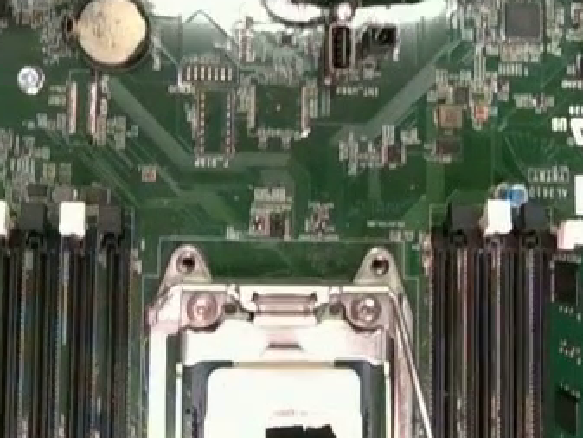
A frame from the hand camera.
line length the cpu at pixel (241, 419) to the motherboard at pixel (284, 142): 79 millimeters
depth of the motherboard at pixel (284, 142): 201 millimeters
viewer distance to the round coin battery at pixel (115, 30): 190 millimeters
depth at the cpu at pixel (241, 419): 191 millimeters
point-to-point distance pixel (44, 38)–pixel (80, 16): 14 millimeters
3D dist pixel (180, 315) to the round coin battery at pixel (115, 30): 83 millimeters
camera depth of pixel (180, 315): 193 millimeters
